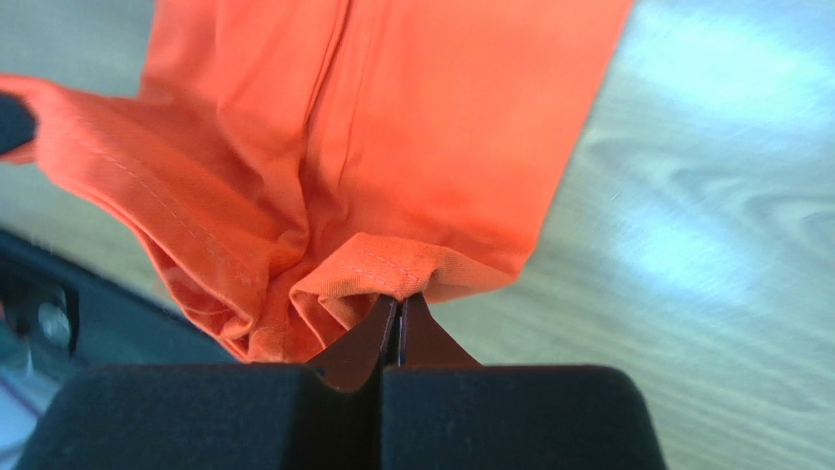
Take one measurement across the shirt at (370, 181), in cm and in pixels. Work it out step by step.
True size ≈ 18.3 cm
Opposite edges: (51, 181), (558, 181)
Apparent size = 558 - 51 = 507 px
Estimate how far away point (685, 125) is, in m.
0.17
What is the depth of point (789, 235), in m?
0.17
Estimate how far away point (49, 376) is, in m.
0.36
